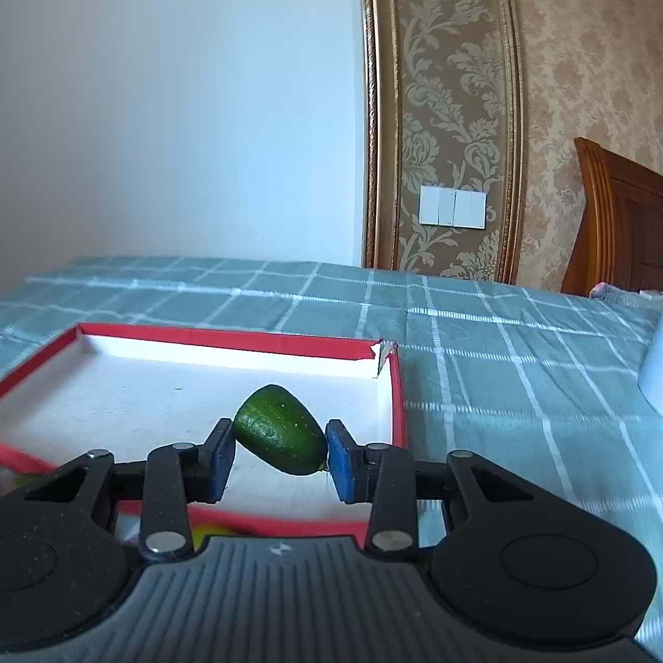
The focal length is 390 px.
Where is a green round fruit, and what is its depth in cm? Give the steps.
Pixel: (273, 424)
Endpoints: (263, 460), (305, 408)
Apparent span = sqrt((305 - 263)^2 + (460 - 408)^2) = 67 px
Real span ≈ 2.3 cm
Depth = focal length * real span / apparent span = 390 * 2.3 / 67 = 13.4 cm
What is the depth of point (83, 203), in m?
0.883
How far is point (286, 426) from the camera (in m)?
0.124
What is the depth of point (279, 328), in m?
0.440
